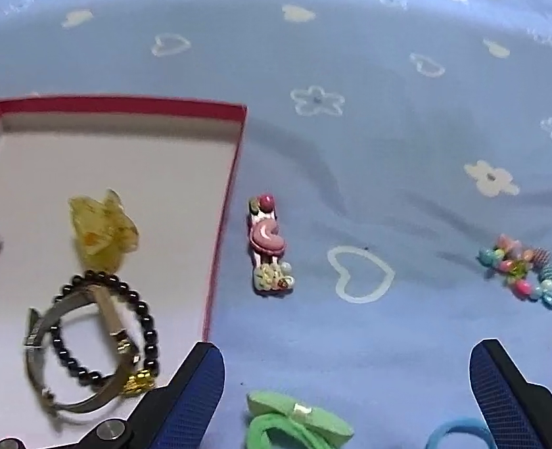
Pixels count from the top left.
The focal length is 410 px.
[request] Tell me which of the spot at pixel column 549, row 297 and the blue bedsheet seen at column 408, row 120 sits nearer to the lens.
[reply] The spot at pixel column 549, row 297.
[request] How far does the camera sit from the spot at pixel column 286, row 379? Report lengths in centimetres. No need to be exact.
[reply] Around 18 cm.
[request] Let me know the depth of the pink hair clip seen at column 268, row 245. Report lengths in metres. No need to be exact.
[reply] Around 0.22 m.
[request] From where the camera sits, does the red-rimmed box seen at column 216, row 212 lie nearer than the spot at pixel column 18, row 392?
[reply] No.
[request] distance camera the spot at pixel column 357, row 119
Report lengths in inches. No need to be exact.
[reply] Around 12 in.
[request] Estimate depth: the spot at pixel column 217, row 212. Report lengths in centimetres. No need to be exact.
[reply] Around 24 cm.
